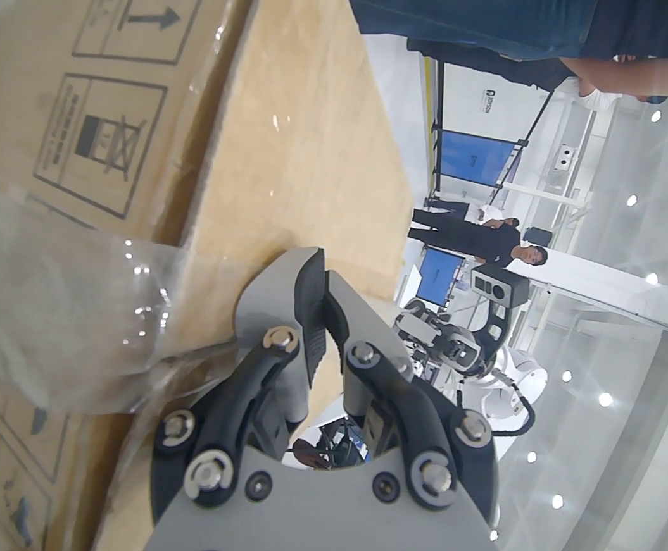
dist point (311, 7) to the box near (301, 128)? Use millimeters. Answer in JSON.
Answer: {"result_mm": 32}
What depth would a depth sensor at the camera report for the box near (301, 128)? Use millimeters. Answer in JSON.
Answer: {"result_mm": 97}
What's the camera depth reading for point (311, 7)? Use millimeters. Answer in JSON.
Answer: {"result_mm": 82}
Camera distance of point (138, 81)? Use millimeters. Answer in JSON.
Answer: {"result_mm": 70}
